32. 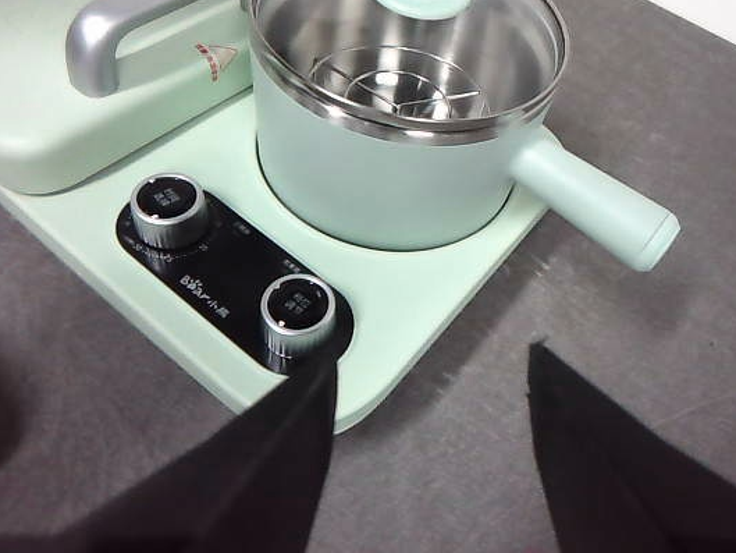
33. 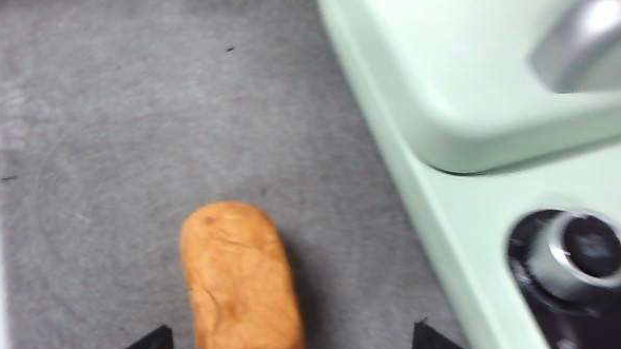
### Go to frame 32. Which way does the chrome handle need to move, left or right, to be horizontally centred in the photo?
Right.

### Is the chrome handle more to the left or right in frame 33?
Right.

